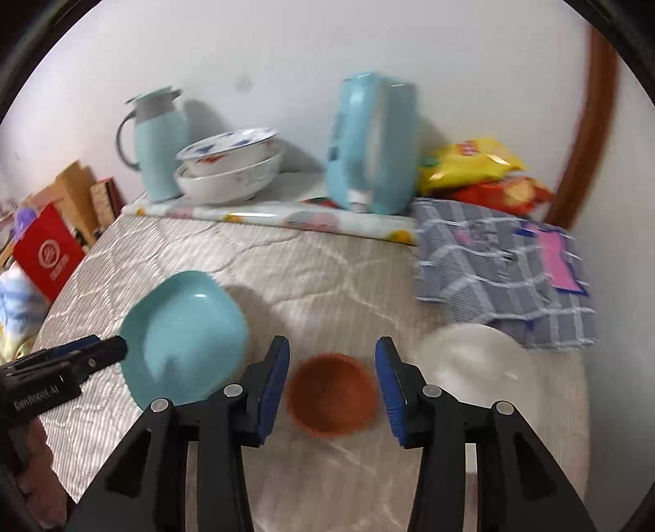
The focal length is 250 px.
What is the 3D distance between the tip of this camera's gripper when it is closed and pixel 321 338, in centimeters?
12.2

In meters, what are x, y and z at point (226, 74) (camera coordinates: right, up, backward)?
(-0.212, 0.408, -0.345)

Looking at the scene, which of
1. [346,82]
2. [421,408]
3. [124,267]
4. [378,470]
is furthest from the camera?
[124,267]

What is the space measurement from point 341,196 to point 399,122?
0.447 feet

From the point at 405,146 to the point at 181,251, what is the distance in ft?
1.17

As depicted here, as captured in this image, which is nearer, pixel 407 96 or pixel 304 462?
pixel 304 462

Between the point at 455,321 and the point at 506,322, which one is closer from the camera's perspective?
the point at 455,321

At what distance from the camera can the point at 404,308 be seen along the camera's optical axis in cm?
27.0

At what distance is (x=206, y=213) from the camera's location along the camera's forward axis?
0.36 meters

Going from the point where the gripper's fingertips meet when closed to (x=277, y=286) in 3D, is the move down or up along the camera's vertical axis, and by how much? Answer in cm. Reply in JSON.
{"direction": "up", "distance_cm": 2.8}

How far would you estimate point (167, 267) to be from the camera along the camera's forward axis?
0.31m

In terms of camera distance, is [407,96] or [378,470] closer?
[378,470]

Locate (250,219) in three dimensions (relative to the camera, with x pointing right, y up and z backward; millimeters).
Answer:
(-121, 88, -353)

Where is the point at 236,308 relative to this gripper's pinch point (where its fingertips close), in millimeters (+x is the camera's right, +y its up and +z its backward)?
(-88, 10, -88)

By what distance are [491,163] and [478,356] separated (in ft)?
0.95

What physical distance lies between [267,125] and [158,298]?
0.39 metres

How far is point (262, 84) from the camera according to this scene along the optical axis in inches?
14.23

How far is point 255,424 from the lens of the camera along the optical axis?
0.06m

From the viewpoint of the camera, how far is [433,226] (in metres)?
0.26

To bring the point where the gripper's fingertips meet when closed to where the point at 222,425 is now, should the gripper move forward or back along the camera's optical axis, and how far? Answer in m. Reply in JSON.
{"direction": "back", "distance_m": 0.071}

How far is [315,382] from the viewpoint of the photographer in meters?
0.20

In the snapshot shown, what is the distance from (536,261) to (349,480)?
321 millimetres

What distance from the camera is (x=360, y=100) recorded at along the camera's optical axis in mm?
217

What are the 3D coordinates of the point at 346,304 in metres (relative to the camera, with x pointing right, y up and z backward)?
(0.015, -0.028, -0.275)

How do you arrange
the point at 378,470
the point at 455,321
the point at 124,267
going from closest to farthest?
the point at 378,470 → the point at 455,321 → the point at 124,267

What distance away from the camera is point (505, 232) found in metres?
0.26

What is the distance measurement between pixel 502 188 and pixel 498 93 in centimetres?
21.0
